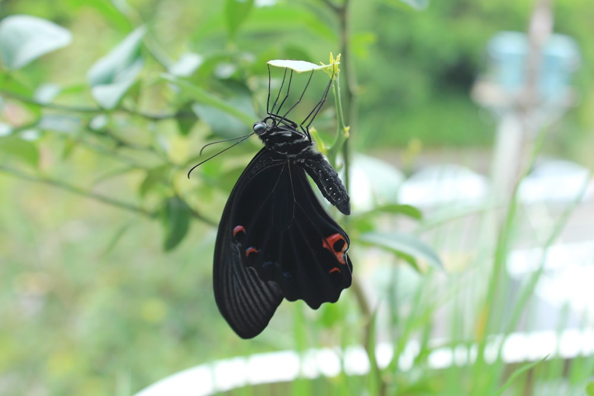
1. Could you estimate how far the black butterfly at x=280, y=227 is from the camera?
233 millimeters.
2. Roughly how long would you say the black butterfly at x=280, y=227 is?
75 millimeters.
